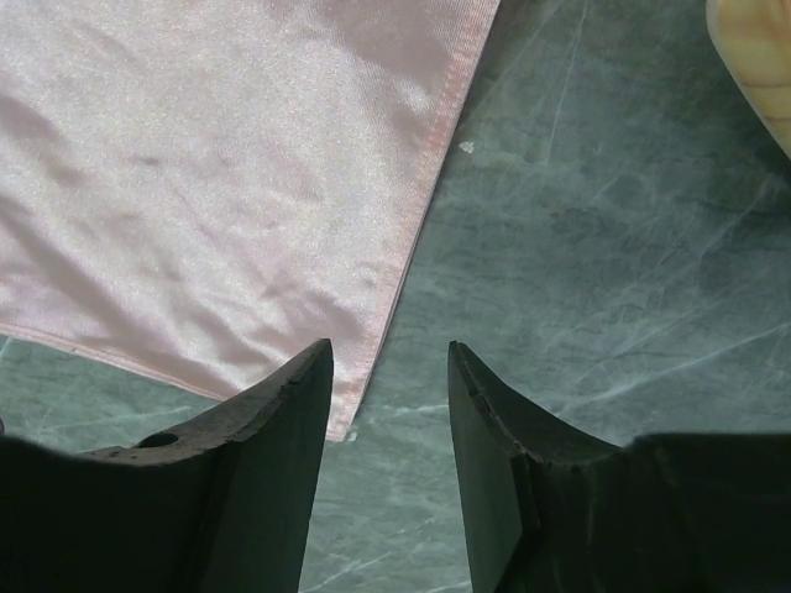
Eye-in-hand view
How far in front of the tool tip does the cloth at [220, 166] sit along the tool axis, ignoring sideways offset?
0.068 m
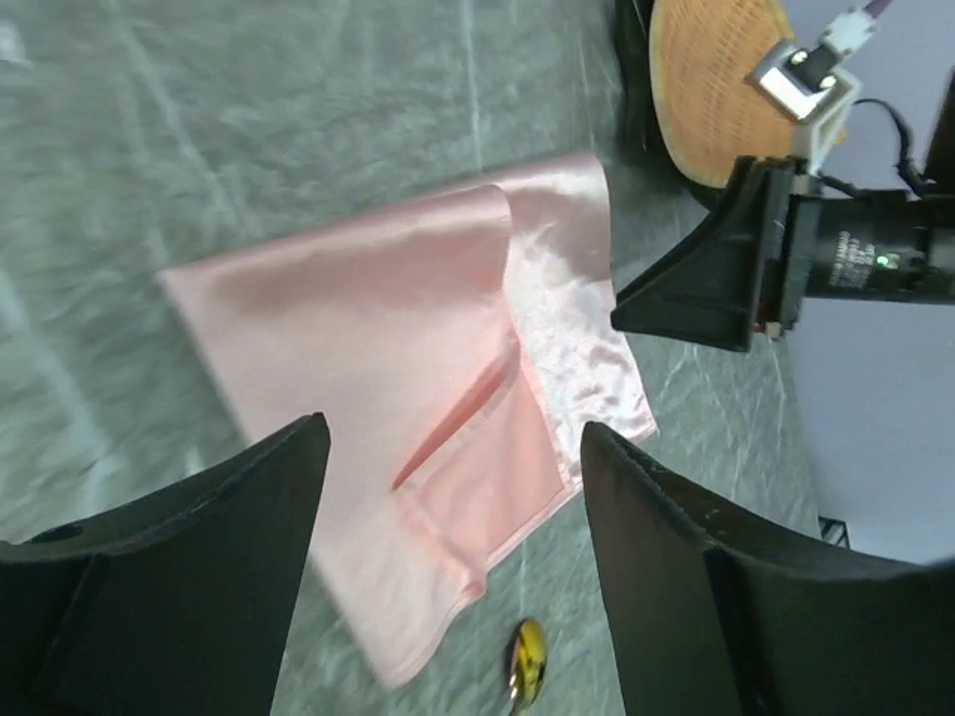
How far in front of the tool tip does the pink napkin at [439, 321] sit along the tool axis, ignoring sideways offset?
0.168 m
